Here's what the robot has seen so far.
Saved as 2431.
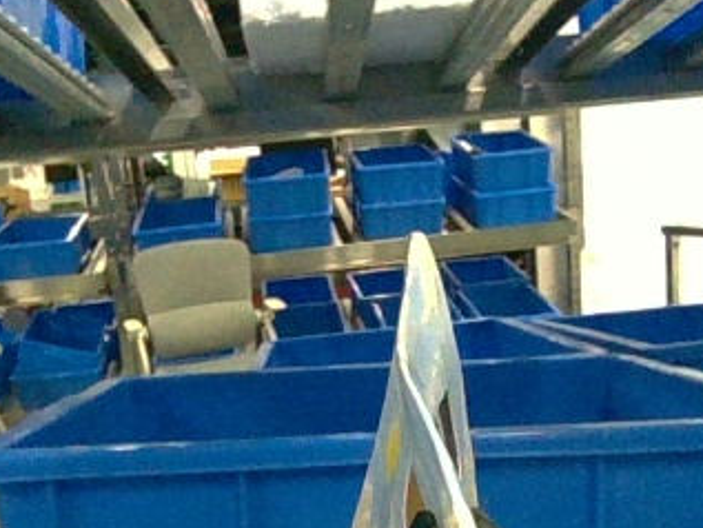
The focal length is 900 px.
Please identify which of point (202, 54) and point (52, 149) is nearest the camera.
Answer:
point (202, 54)
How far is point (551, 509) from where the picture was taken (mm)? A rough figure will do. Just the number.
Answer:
477
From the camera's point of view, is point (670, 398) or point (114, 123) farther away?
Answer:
point (114, 123)
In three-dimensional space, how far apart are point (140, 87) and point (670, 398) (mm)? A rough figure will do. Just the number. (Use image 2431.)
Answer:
738
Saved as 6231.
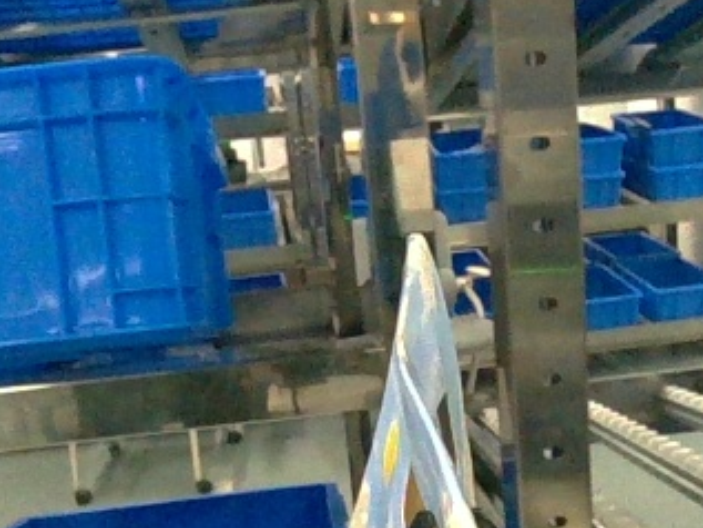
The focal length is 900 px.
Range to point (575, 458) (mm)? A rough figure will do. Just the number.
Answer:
574
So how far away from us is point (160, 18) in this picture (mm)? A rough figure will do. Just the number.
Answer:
993
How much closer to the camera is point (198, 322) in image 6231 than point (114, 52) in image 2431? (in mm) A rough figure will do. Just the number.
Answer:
401
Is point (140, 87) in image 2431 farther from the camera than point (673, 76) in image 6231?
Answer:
no
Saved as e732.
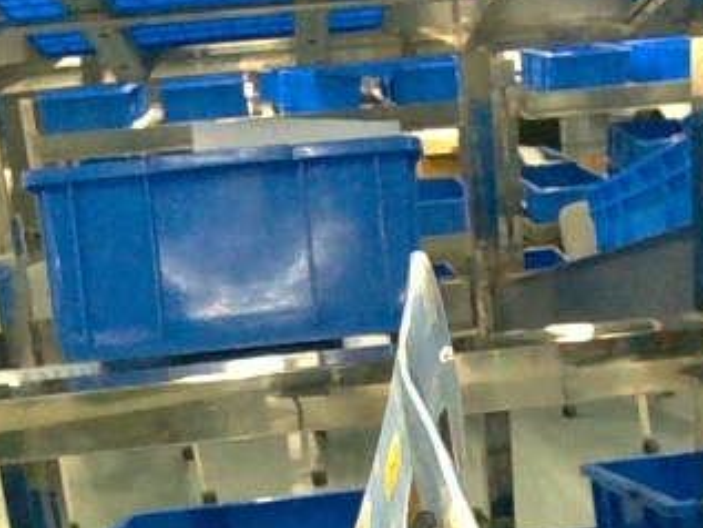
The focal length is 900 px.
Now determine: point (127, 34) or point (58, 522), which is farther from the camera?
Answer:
point (58, 522)
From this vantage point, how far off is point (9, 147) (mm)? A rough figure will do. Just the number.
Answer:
1156
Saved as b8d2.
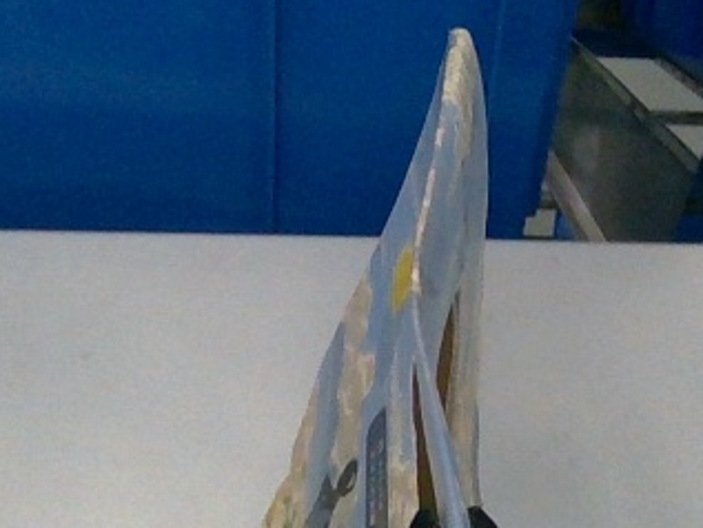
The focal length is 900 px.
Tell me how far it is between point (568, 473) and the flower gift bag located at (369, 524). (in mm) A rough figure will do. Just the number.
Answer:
175
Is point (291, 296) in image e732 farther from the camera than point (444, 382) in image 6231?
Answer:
yes
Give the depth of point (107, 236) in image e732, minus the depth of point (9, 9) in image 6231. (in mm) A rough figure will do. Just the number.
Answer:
-225
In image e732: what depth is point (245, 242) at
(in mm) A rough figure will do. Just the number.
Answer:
793
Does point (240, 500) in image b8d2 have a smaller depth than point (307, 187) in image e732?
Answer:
yes
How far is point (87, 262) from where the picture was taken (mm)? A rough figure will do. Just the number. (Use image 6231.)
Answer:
527
